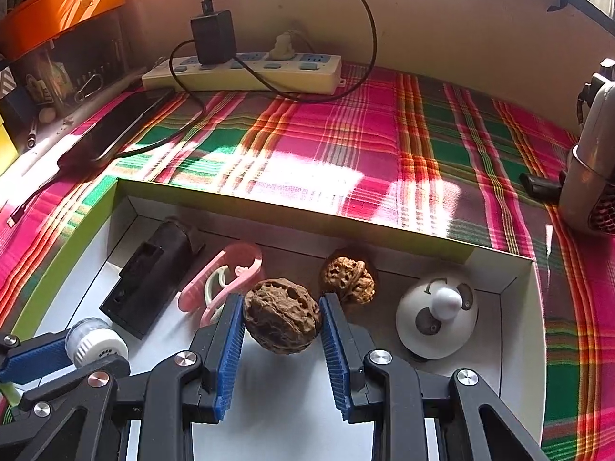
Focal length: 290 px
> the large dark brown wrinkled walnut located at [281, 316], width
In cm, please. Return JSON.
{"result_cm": 3.1}
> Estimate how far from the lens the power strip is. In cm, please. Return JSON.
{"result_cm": 27.5}
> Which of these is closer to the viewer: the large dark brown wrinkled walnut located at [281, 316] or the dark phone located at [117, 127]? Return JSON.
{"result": "large dark brown wrinkled walnut"}
